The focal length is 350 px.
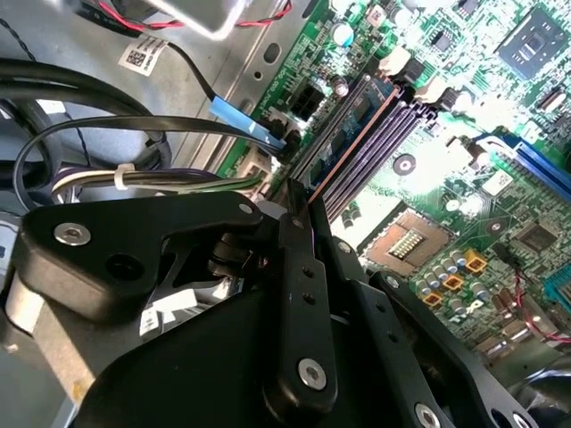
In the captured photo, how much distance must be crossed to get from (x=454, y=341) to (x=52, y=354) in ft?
0.315

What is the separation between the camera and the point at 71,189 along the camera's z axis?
139 mm

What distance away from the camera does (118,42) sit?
0.517 feet

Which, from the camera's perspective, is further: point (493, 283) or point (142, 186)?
point (493, 283)

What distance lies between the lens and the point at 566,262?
227 millimetres

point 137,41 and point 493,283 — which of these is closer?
point 137,41

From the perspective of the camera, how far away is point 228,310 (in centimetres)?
7.9

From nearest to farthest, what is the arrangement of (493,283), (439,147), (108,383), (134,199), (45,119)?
(108,383)
(134,199)
(45,119)
(439,147)
(493,283)

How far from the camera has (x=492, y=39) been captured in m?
0.150

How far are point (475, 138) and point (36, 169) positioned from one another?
213mm

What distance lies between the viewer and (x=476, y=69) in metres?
0.157

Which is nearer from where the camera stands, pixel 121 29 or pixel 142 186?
pixel 142 186

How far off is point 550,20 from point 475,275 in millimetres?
148

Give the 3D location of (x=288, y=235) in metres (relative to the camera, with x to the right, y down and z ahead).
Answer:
(0.001, 0.007, 0.113)

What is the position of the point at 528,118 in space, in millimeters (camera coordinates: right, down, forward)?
(119, -46, 170)

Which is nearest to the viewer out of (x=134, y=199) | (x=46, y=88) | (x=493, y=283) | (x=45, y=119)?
(x=134, y=199)

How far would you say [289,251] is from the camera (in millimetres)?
100

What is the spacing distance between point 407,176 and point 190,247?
5.17 inches

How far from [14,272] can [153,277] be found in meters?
0.027

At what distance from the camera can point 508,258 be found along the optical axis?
0.708ft

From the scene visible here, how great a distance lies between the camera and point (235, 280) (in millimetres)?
116

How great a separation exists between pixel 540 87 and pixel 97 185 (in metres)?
0.195

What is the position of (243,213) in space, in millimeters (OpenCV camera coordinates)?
(-13, 0, 109)
